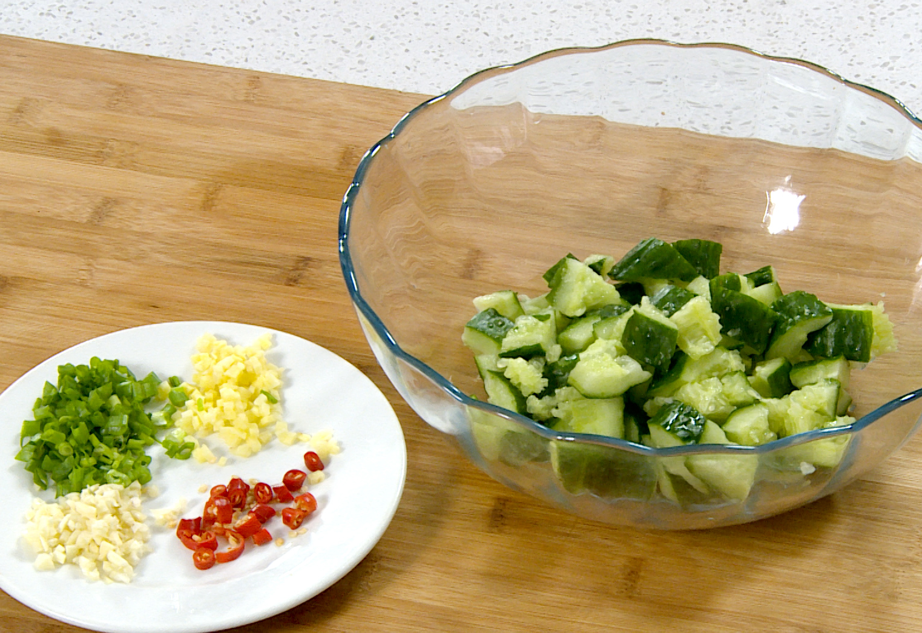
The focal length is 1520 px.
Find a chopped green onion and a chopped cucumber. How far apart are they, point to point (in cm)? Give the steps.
Chopped green onion: at (95, 427), depth ≈ 65.3 cm
Chopped cucumber: at (668, 367), depth ≈ 61.2 cm
Difference in the image plane ≈ 24.2 cm
Depth difference = 65.3 − 61.2 = 4.1 cm
Total distance = √(difference in the image plane² + depth difference²) = √(24.2² + 4.1²) = 24.5 cm
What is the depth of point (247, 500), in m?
0.633
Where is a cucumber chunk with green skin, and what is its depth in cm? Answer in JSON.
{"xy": [602, 470], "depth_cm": 56.1}
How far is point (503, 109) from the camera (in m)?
0.728
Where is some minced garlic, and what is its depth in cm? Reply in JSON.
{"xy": [91, 532], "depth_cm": 60.5}
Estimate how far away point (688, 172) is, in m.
0.755
